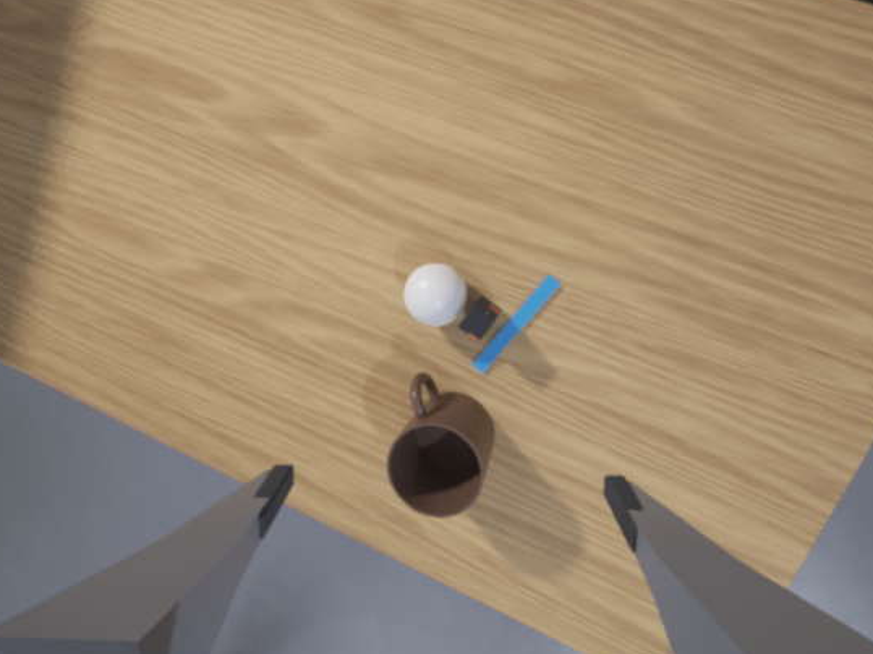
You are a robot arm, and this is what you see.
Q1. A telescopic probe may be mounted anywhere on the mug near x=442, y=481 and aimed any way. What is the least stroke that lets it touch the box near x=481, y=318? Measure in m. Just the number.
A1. 0.06

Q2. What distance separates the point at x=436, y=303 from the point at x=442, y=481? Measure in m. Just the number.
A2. 0.18

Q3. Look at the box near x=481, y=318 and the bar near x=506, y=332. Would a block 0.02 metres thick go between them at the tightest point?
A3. no

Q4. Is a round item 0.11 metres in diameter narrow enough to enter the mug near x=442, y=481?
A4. no

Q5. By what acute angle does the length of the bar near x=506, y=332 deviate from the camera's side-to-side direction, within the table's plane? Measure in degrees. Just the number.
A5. 52

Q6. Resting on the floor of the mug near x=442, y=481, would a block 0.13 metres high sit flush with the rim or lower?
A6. no

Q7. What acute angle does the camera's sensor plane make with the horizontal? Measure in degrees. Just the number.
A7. 18

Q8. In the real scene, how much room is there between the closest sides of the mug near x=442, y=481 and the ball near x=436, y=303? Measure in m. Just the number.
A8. 0.04

